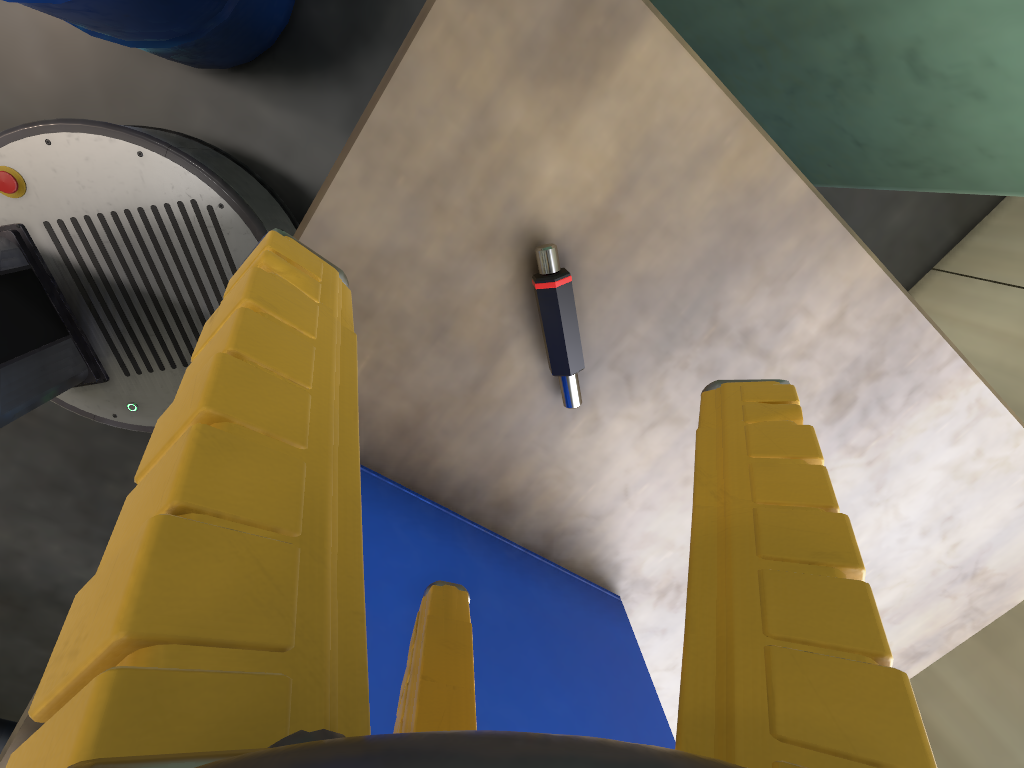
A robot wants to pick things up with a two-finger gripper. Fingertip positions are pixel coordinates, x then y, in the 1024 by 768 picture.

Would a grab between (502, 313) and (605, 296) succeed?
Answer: Yes

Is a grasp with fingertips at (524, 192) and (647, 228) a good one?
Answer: No

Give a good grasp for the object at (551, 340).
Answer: [[519, 315], [590, 299]]

